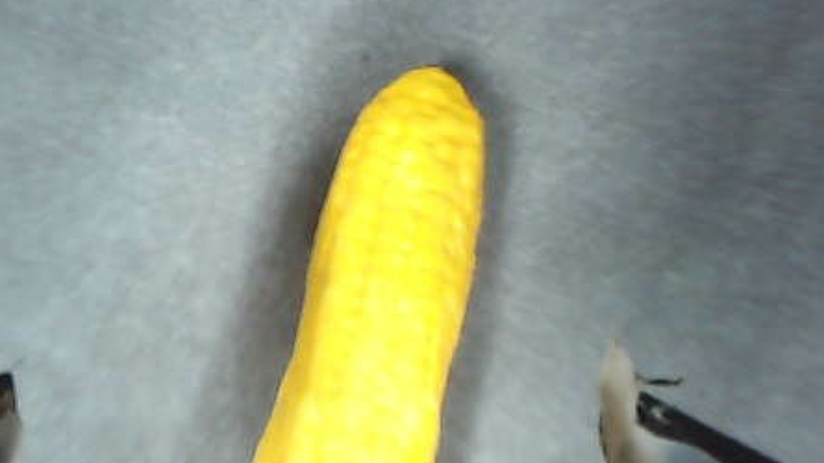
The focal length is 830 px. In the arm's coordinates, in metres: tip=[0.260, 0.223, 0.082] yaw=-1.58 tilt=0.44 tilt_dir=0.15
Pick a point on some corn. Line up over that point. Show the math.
Corn: at (378, 386)
Spot straight below the gripper: (329, 375)
Gap right in the picture ≈ 0.010 m
Gap up in the picture ≈ -0.002 m
Picture right, in the arm's axes = (cos(yaw), sin(yaw)) = (cos(-1.58), sin(-1.58)) = (-0.009, -1.000)
Picture up, in the arm's axes = (-sin(yaw), cos(yaw)) = (1.000, -0.009)
Move = gap right × picture right + gap up × picture up = 0.010 × (-0.009, -1.000) + (-0.002) × (1.000, -0.009) = (-0.002, -0.010) m
New position = tip + move = (0.260, 0.223) + (-0.002, -0.010) = (0.258, 0.213) m
Distance to move = √((-0.002)² + (-0.010)²) = 0.010 m
Already lined up (within 0.02 m)? 0.010 < 0.02, so yes
